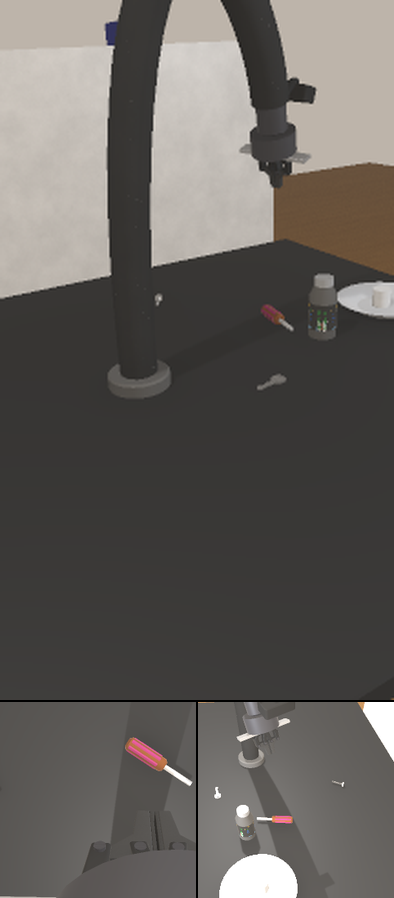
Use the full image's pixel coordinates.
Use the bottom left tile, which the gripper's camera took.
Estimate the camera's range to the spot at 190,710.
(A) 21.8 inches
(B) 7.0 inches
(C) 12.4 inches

C

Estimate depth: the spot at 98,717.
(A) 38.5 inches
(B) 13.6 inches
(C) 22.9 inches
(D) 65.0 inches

B

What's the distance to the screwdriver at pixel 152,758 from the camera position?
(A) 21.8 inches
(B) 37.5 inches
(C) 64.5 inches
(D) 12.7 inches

D

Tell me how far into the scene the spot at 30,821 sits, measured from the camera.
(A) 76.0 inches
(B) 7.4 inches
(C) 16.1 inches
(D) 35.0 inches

C

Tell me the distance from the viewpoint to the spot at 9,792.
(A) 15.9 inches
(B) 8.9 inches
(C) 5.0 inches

A

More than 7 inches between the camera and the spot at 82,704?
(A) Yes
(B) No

A

